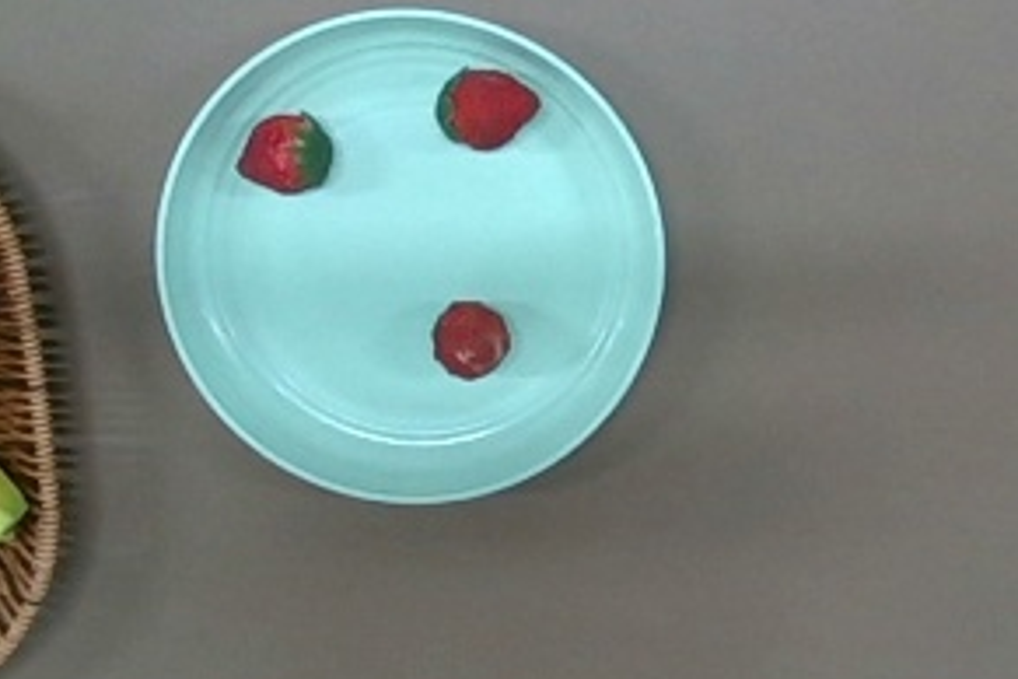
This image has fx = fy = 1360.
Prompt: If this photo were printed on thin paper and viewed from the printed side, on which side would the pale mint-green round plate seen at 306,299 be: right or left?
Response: left

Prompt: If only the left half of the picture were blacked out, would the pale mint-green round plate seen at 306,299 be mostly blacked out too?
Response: yes

